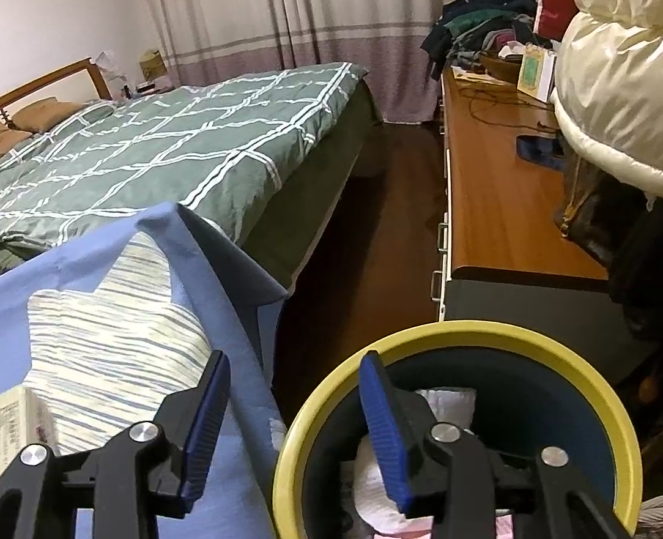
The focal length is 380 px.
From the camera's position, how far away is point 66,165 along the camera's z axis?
1251 millimetres

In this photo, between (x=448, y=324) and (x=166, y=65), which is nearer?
(x=448, y=324)

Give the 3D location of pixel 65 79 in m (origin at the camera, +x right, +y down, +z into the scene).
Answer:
(-1.959, -1.457, 2.032)

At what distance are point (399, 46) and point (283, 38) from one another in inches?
34.83

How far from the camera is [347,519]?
0.236m

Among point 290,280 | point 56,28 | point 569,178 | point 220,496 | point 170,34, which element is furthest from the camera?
point 170,34

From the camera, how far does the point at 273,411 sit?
0.948 ft

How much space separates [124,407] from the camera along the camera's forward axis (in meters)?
0.179

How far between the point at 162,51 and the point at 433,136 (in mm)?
2423

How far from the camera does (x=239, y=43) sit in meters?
2.562

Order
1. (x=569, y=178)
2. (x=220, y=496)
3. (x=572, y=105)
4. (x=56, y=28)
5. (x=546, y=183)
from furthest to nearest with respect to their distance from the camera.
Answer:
(x=56, y=28) > (x=546, y=183) > (x=569, y=178) > (x=572, y=105) > (x=220, y=496)

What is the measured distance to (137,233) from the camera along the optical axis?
0.278 metres

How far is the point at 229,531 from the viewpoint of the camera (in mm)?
130

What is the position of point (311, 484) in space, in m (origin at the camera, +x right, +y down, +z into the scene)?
(-0.010, 0.133, 0.205)

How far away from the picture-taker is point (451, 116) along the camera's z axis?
3.398ft

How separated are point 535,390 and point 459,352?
0.235 ft

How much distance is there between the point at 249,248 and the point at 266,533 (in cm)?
74.5

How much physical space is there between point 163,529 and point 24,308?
9.49 inches

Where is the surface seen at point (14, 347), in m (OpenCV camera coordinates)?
(-0.251, 0.064, 0.216)

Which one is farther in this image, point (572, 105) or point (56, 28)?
point (56, 28)

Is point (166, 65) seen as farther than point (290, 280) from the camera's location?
Yes

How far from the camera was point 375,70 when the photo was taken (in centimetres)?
246.4

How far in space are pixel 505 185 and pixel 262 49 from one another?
102.40 inches
